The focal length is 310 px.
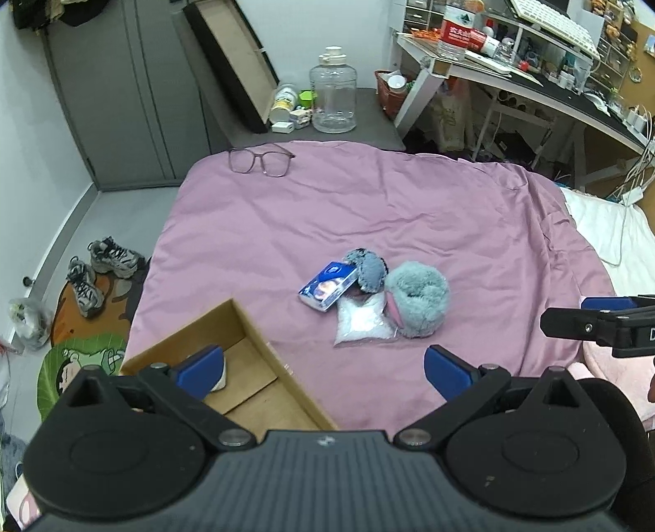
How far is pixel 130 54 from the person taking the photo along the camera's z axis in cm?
77.7

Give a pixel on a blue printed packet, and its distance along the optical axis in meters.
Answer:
[329, 286], 0.399 meters

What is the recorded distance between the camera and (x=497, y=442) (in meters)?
0.051

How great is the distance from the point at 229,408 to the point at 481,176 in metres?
0.644

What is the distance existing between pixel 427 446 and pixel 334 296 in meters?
0.338

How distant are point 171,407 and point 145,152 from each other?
1.445m

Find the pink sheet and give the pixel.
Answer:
(370, 205)

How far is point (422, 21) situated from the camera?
639 mm

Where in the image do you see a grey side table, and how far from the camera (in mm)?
(370, 122), 795 mm

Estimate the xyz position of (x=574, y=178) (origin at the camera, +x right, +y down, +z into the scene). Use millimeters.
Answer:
(1081, -390, 983)

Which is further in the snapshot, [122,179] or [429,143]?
[122,179]

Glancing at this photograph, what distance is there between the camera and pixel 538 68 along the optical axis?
684mm

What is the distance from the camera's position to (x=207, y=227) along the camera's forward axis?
0.490m

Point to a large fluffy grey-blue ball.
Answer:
[420, 302]

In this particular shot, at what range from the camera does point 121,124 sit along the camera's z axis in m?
1.016

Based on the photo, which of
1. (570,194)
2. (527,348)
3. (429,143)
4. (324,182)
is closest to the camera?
(527,348)

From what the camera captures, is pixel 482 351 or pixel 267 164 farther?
pixel 267 164

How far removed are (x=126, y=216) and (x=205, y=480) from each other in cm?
146.2

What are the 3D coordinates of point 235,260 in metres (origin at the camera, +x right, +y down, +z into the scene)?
(-0.141, -0.010, 0.459)

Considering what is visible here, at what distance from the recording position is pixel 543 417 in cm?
5.6

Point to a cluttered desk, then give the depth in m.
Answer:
[536,81], 0.556 m

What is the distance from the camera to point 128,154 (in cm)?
114.7

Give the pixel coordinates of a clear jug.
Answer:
(333,95)
